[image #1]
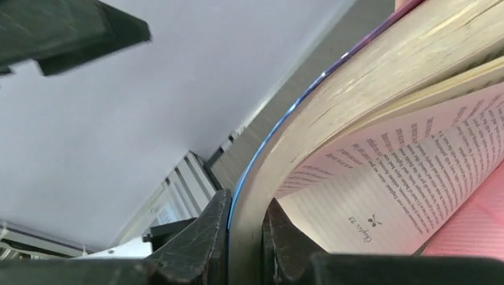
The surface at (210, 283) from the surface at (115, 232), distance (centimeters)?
72.6
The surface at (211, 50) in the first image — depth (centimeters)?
61.8
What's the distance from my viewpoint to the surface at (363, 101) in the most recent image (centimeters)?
10.4
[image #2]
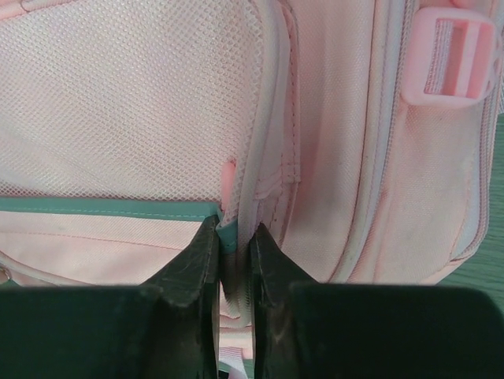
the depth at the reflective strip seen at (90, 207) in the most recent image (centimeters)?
16.5
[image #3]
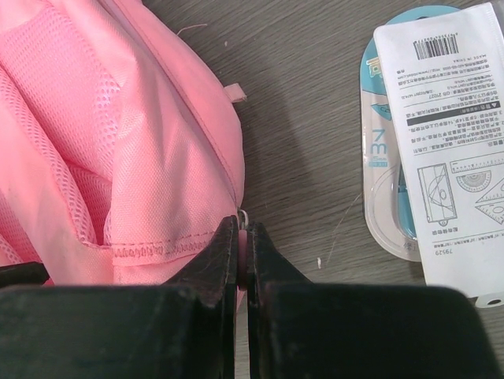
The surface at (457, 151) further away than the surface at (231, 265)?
Yes.
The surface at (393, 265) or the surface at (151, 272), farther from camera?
surface at (393, 265)
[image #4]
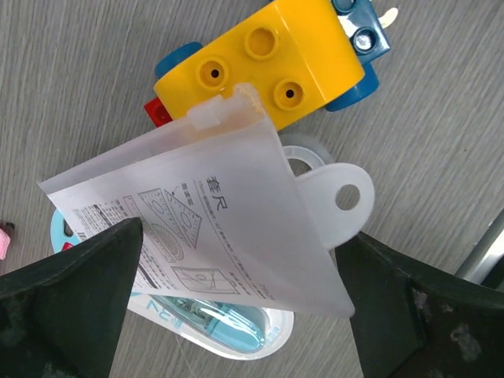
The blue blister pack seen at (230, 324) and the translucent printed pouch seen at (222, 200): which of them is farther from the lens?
blue blister pack
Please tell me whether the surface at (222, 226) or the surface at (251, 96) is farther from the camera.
surface at (222, 226)
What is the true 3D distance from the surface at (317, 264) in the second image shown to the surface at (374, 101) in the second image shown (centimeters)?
7.1
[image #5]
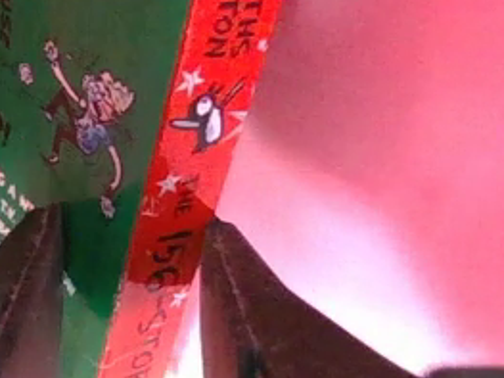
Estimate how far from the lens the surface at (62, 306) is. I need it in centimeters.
13.3
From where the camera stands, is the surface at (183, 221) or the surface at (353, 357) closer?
surface at (353, 357)
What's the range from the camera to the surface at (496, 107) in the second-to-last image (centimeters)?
17.9
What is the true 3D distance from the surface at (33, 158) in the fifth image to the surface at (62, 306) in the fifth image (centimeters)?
2.5
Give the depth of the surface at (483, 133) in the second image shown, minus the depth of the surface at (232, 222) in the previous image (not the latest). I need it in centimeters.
2.2
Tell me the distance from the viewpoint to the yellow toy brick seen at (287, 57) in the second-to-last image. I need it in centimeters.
9.8
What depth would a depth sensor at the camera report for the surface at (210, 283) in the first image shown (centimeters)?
6.8
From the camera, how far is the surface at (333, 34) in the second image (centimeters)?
11.7
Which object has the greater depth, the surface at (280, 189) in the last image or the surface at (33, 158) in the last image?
surface at (280, 189) in the last image
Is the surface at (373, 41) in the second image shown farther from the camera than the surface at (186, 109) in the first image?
No.
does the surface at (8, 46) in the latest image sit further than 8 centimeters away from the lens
Yes.
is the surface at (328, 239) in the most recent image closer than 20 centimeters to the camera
Yes.
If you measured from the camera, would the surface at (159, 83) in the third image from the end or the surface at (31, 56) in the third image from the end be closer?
surface at (159, 83) in the third image from the end
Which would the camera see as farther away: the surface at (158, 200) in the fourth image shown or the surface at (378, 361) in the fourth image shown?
surface at (158, 200) in the fourth image shown
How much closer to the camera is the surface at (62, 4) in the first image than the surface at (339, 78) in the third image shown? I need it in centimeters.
11.0
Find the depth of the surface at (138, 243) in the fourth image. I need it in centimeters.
14.2
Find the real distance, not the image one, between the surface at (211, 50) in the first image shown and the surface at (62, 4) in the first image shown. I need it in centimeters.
48.8
